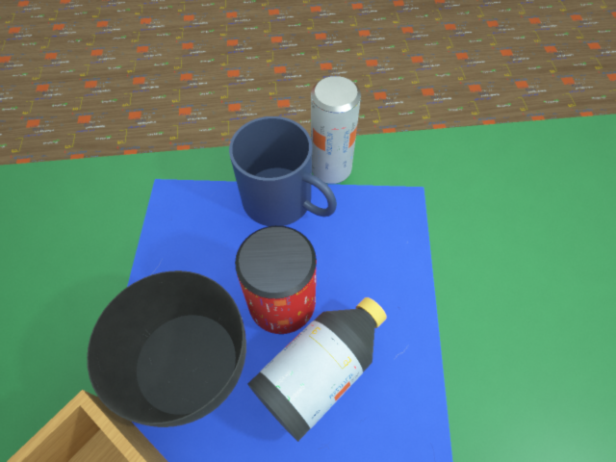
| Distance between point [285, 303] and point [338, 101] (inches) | 8.5 |
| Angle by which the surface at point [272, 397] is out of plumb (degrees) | 84 |
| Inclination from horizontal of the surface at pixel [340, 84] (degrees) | 0 |
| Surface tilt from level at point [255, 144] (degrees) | 89 |
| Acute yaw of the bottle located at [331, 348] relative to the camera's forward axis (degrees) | 46 |
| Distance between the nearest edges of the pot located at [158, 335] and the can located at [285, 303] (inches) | 0.4 |
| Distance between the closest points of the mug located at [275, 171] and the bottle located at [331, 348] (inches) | 4.1 |
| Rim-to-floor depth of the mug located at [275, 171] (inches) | 3.5 |
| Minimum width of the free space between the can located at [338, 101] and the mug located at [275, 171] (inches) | 0.4 |
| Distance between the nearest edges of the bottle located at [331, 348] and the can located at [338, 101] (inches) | 6.7 |
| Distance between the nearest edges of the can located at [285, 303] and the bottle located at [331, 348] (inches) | 0.4 |
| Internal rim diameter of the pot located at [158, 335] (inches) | 5.3 |
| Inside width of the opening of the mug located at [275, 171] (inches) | 3.3 |
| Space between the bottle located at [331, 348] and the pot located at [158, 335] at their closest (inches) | 0.4 |
